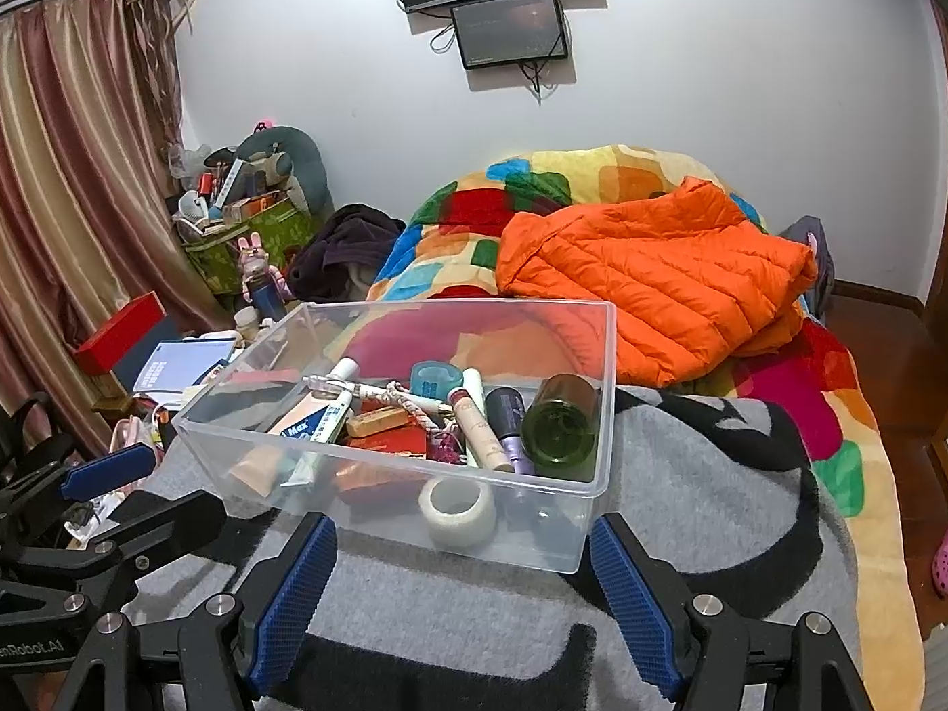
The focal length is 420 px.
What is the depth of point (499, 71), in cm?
120.2
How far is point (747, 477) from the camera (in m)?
0.21
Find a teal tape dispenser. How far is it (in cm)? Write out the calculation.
Location: (431, 378)
Edges: (410, 375), (460, 385)
Span in the image = √((460 − 410)² + (385 − 375)²) = 51 px
True span ≈ 3.7 cm
Depth = focal length × true span ÷ span in the image = 420 × 3.7 ÷ 51 = 30.5 cm
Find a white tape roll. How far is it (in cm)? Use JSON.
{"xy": [457, 504], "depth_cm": 17.9}
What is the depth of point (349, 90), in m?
1.35
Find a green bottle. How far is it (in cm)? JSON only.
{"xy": [563, 429], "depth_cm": 21.7}
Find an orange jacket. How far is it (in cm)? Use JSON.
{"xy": [657, 275], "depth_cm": 45.3}
